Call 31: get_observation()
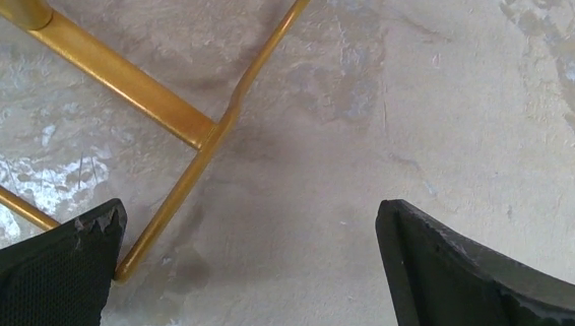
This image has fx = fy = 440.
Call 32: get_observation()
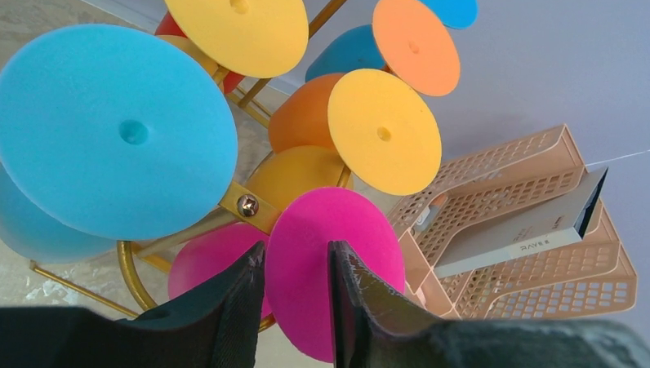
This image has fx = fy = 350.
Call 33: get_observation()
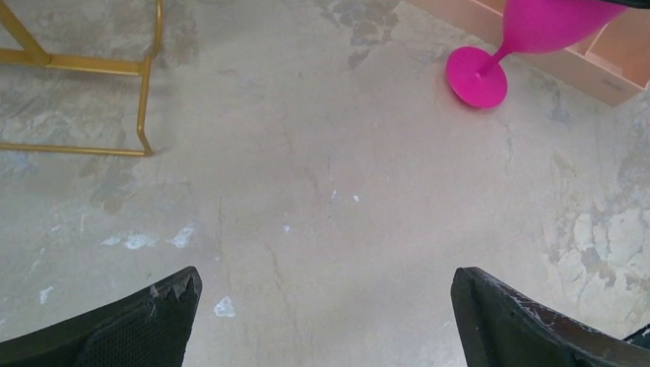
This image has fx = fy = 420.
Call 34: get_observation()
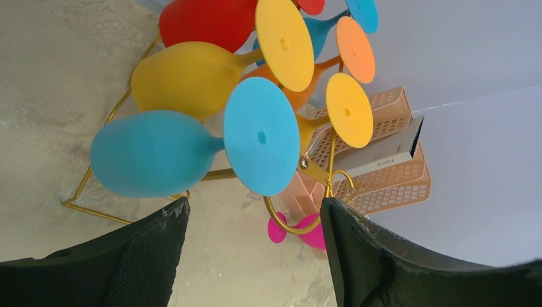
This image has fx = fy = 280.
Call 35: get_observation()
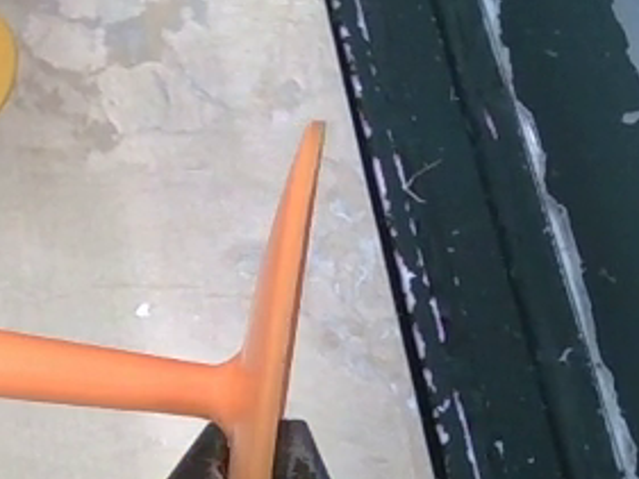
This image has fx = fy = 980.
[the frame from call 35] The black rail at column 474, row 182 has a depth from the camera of 39 centimetres.
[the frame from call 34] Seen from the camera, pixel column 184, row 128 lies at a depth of 21 centimetres.
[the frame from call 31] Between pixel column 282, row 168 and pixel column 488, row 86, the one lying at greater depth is pixel column 488, row 86.
